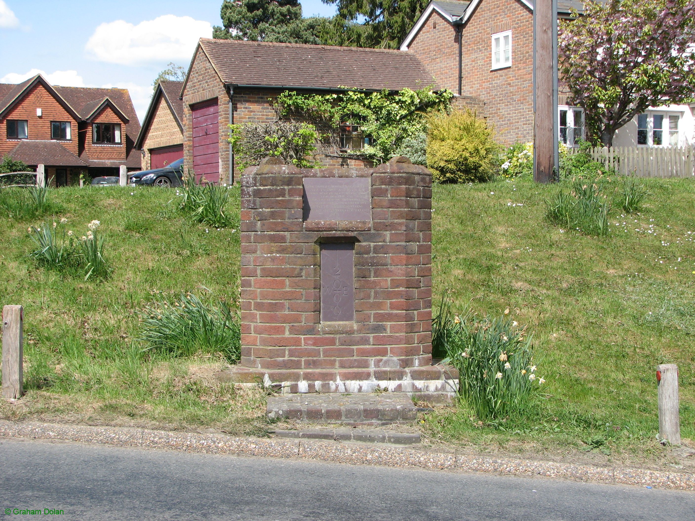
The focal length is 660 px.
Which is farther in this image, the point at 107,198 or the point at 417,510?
the point at 107,198

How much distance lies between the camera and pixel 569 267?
10.4m

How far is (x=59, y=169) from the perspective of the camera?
4038cm

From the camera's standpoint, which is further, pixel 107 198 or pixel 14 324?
pixel 107 198

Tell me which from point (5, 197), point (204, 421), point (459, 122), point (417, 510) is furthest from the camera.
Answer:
point (459, 122)

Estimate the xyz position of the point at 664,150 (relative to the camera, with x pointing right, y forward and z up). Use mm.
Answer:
(9096, 18953, 3174)

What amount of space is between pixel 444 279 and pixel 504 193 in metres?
5.14

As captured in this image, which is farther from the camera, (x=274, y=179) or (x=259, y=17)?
(x=259, y=17)

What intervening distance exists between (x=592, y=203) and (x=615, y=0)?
33.6ft

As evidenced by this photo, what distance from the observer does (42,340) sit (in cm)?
748

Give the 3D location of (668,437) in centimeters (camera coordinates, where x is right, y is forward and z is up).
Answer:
(258, 530, -142)

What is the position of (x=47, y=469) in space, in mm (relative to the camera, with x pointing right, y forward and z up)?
(-2081, 4574, -1452)

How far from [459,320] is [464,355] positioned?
56 cm

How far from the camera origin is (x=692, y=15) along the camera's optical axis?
18.6m

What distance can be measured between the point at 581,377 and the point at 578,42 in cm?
1497

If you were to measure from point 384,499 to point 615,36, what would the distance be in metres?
18.2

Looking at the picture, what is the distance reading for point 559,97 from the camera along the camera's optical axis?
69.6 feet

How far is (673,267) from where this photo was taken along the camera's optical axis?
34.6 ft

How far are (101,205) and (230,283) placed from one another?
164 inches

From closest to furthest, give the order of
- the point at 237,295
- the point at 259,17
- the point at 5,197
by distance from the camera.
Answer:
the point at 237,295 → the point at 5,197 → the point at 259,17

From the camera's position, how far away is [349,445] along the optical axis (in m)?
5.13

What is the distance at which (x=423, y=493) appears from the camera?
14.5ft

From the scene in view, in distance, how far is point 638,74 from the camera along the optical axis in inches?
743
